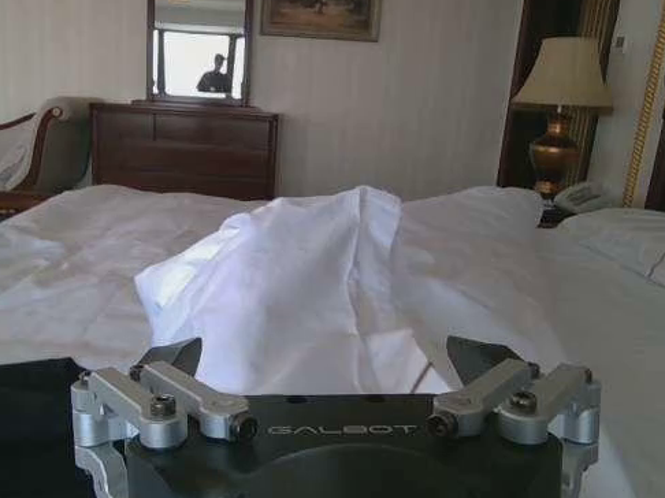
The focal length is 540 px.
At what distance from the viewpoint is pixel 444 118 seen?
12.226ft

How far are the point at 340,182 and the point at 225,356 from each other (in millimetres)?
3498

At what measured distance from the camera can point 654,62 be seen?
7.220 feet

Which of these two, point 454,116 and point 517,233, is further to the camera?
point 454,116

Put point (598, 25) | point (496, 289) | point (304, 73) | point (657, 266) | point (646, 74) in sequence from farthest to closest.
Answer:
point (304, 73) > point (598, 25) > point (646, 74) > point (657, 266) > point (496, 289)

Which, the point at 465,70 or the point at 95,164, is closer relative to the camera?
the point at 95,164

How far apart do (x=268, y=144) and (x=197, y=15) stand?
1.041 m

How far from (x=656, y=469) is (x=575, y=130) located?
7.872 ft

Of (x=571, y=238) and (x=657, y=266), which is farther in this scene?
(x=571, y=238)

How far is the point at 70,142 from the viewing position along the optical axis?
3205 millimetres

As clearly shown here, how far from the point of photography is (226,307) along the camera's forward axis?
15.77 inches

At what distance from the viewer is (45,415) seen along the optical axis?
0.553 m

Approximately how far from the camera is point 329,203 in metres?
0.553

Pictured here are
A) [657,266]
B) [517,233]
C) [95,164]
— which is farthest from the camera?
[95,164]

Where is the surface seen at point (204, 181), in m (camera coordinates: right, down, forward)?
(-0.794, -0.421, 3.289)

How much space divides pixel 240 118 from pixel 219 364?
3.012 metres

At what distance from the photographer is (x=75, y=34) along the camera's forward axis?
3.448 metres

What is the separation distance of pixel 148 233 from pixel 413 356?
3.456ft

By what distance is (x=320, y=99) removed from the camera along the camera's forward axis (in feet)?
11.992

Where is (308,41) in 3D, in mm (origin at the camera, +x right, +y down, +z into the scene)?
(-162, -1391, 3550)

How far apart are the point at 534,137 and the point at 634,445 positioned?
3189mm

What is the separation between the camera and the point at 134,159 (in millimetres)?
3233

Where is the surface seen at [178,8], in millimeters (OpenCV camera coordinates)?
(-1011, -1580, 3408)
